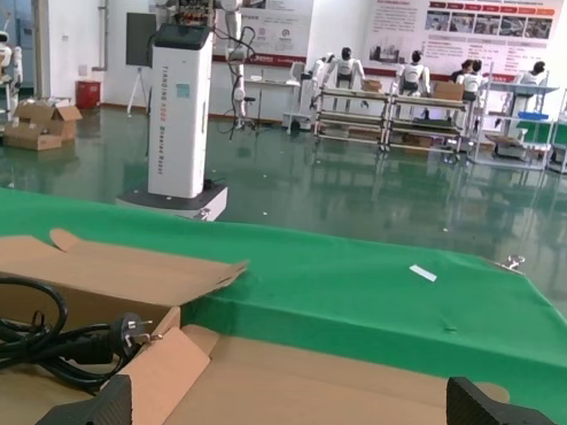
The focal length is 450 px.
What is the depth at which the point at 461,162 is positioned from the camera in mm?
5622

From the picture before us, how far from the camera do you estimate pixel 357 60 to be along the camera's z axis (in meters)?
6.186

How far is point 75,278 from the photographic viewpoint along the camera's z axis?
0.480m

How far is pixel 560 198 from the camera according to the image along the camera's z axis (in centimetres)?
451.2

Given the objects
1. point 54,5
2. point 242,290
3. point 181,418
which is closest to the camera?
point 181,418

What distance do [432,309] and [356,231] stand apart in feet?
8.601

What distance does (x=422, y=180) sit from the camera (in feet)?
15.310

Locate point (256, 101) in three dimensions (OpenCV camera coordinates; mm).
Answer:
(-400, -1627, 6558)

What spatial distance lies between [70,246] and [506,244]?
124.46 inches

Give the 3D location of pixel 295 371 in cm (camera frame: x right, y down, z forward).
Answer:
(1.1, 15.2, 43.6)

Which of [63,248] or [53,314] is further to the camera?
[63,248]

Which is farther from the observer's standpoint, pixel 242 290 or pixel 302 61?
pixel 302 61

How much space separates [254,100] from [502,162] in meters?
3.291

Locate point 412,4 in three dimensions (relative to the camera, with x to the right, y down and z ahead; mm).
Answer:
(1722, -2787, 6019)

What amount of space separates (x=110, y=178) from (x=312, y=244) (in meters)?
3.429

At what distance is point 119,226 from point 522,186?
492.8cm

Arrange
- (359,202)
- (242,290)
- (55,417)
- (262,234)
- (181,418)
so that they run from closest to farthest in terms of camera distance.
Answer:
(55,417) < (181,418) < (242,290) < (262,234) < (359,202)

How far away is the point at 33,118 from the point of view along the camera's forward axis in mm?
4569

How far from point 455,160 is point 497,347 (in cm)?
562.0

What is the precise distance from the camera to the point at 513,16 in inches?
232.61

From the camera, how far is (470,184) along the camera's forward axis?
4.715 meters

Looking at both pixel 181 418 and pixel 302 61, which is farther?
pixel 302 61

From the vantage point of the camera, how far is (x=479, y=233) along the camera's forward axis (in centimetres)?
333.5
